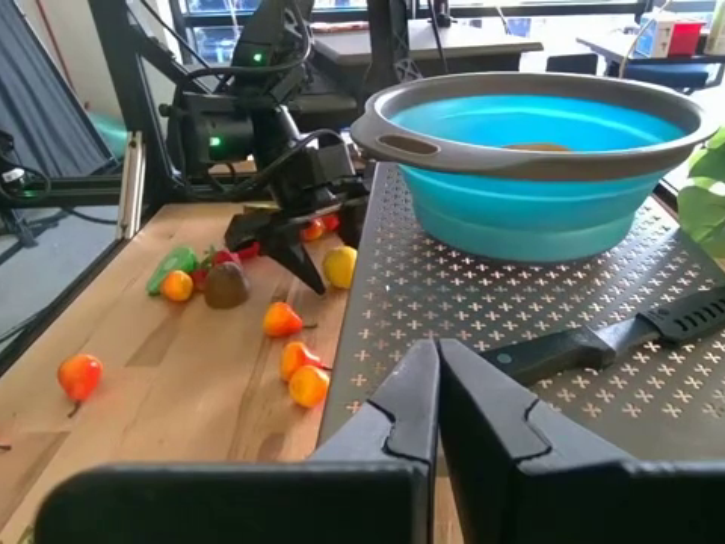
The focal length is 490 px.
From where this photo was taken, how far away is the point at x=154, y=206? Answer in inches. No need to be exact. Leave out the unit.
29
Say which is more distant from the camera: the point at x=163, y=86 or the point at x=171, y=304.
point at x=163, y=86
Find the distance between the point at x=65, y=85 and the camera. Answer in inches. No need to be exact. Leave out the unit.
115
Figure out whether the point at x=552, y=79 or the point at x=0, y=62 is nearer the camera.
point at x=552, y=79
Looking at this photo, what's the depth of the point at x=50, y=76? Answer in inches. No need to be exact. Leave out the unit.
111
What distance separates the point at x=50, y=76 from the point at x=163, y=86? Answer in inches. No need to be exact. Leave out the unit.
105
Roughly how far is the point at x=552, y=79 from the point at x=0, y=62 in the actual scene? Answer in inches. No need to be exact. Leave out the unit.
117
